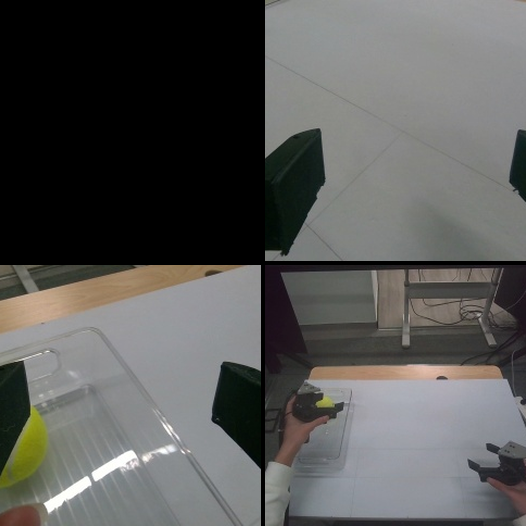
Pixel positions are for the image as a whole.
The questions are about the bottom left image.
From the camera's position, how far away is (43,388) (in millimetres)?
239

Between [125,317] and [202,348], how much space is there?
0.358 feet

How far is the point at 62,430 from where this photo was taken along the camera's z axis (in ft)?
0.711

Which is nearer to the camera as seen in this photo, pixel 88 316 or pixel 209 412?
pixel 209 412

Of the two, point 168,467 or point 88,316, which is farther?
point 88,316

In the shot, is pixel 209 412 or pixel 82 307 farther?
pixel 82 307

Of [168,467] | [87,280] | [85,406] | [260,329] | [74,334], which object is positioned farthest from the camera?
[87,280]

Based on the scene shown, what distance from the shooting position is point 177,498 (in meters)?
0.199

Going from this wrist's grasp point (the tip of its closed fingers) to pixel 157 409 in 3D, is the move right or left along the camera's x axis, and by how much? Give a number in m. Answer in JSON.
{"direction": "right", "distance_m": 0.032}

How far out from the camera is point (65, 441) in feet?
0.693

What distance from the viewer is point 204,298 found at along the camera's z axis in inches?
14.57

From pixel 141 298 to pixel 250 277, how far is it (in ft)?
0.688

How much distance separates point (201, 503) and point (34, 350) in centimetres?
18.3

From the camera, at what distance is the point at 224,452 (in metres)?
0.231

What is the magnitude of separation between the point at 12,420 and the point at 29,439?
0.077 metres

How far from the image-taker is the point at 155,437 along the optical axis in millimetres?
227

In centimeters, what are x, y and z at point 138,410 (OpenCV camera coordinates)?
(0.7, 1.5, 24.1)

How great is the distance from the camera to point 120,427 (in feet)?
0.745

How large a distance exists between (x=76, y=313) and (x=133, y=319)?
0.254 feet

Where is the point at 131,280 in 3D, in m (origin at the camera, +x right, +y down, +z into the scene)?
(0.000, -0.201, 0.415)

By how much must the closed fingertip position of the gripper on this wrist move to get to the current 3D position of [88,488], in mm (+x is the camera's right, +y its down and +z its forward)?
(-28, 81, 84)

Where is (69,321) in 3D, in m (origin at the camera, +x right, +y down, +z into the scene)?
(-0.080, -0.097, 0.305)

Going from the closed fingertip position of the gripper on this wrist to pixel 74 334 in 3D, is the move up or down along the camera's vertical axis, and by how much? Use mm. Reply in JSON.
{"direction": "up", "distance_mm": 45}

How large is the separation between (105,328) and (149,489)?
20.3 centimetres

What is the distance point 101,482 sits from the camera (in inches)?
7.72

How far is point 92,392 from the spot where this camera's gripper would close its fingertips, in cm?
14.3

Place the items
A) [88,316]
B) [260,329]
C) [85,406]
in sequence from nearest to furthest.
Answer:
1. [85,406]
2. [88,316]
3. [260,329]
